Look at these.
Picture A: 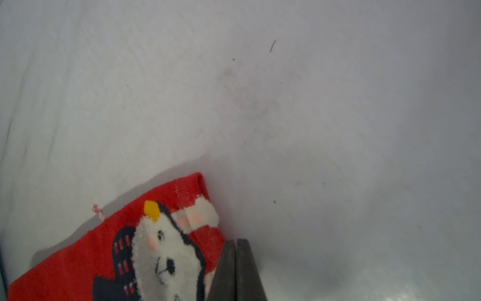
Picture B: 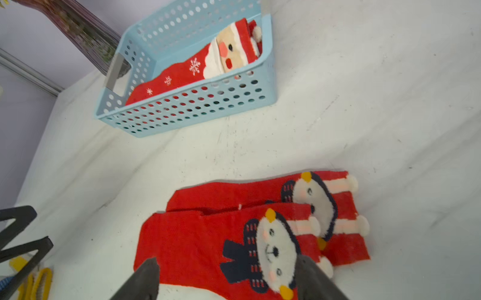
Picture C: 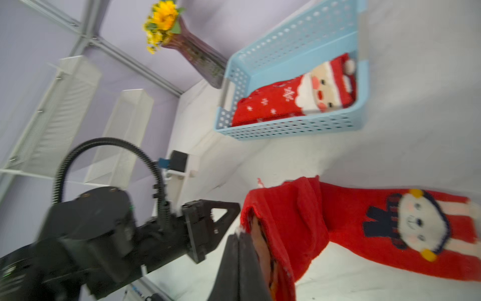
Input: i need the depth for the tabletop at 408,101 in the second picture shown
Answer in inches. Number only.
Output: 8.8
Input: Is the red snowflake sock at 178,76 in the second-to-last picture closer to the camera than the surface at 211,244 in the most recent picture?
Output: No.
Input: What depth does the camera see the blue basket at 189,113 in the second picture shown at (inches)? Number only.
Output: 12.0
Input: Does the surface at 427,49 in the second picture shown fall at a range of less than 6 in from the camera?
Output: No.
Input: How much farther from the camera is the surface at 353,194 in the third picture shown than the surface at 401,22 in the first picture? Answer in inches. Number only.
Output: 6.6
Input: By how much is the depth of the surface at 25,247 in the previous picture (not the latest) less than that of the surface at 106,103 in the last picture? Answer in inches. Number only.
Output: 15.4
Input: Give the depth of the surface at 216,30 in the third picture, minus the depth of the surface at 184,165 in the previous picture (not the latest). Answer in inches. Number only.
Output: 10.0
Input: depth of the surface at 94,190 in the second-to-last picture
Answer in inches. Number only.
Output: 14.9
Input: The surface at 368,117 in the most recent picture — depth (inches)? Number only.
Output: 10.6
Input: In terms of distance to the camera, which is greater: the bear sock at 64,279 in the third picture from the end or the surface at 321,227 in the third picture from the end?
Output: bear sock at 64,279 in the third picture from the end
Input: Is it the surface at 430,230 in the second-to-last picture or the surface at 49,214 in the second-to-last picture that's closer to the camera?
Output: surface at 430,230 in the second-to-last picture
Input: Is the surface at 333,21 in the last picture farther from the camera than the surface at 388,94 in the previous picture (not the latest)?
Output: Yes.
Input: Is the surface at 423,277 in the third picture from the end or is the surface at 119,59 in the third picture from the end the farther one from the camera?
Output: surface at 119,59 in the third picture from the end
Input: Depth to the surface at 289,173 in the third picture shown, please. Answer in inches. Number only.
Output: 13.0
